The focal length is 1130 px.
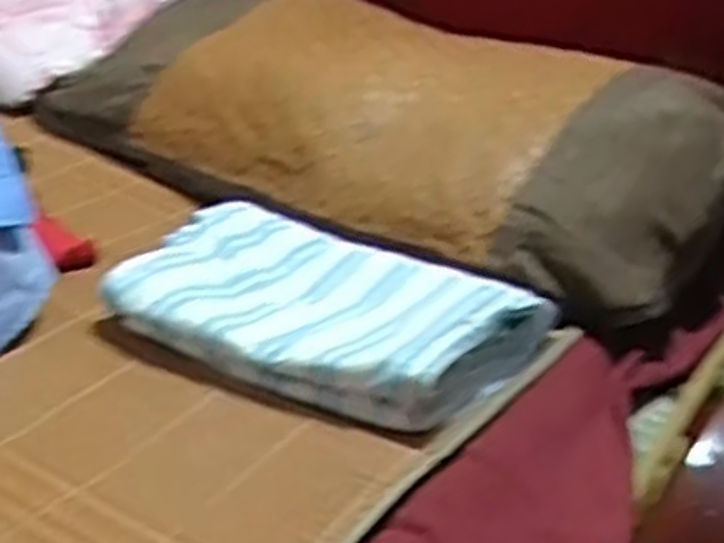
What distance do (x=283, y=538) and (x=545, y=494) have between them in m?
0.167

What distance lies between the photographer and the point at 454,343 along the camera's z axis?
2.310 ft

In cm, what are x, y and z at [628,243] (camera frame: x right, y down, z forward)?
(19.9, -2.1, 84.5)

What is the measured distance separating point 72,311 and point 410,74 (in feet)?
1.268

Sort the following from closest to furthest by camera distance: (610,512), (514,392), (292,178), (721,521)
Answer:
(721,521), (610,512), (514,392), (292,178)

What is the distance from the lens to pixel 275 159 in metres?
0.959

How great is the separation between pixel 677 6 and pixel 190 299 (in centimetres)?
56.2

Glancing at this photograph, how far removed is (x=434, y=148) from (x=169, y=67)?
0.292m

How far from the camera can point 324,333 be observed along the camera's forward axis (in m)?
0.722

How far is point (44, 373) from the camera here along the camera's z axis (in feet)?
2.422

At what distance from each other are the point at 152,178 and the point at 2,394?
332mm

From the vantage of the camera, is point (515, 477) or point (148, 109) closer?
point (515, 477)

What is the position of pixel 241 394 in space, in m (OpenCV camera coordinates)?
(-0.078, 0.079, 0.726)

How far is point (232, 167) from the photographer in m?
0.973

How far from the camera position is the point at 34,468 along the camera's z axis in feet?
2.135

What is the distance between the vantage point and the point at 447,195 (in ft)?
2.860

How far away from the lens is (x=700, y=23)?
3.365 feet

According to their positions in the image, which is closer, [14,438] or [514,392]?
[14,438]

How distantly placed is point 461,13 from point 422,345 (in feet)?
1.986

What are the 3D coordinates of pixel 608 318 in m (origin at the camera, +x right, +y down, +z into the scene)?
(0.179, 0.034, 0.818)

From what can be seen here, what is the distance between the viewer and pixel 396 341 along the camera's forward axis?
70.9 cm

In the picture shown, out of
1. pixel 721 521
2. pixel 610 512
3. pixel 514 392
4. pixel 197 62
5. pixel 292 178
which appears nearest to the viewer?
pixel 721 521
